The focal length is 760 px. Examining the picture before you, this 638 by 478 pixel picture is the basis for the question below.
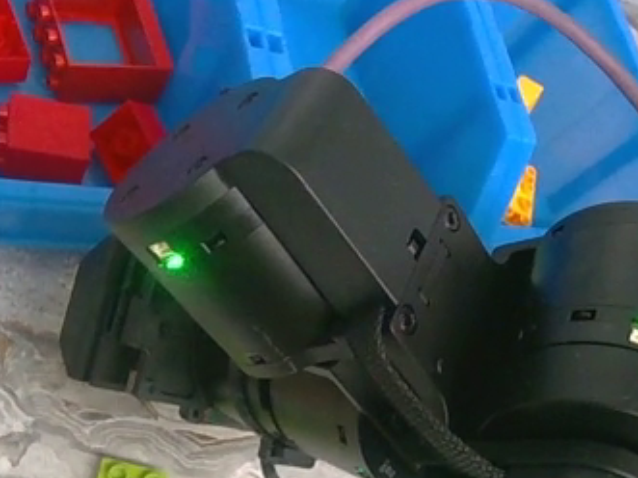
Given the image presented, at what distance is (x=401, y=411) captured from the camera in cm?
18.1

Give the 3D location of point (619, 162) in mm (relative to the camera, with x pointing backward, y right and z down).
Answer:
(-532, 211, -53)

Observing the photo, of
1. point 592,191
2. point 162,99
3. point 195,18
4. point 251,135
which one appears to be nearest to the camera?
point 251,135

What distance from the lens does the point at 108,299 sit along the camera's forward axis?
0.30m

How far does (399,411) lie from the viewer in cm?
18.2

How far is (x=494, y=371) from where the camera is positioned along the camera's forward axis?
0.611 feet

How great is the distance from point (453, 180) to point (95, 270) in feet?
0.76

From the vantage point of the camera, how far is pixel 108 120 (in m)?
0.41

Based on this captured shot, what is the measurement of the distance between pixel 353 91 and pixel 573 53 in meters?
0.44

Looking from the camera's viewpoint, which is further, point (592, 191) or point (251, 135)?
point (592, 191)

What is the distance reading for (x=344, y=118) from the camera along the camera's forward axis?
0.18m

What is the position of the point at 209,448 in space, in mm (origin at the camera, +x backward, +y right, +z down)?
(-370, -55, 104)

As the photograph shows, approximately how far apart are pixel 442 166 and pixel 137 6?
0.650 feet

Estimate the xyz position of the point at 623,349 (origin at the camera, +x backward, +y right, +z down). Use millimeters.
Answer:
(-160, 66, 24)

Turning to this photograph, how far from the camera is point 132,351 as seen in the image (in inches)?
11.61

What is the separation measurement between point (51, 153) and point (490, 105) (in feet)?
0.77

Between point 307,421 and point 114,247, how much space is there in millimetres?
119

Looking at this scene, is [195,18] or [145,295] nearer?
[145,295]

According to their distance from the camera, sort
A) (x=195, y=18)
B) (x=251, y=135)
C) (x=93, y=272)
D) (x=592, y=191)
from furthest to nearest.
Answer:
(x=592, y=191) → (x=195, y=18) → (x=93, y=272) → (x=251, y=135)

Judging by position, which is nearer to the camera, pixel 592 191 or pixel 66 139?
pixel 66 139

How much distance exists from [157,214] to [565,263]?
0.10 meters

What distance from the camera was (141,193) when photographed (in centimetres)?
19.2

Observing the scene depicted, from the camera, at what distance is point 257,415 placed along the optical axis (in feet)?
0.83
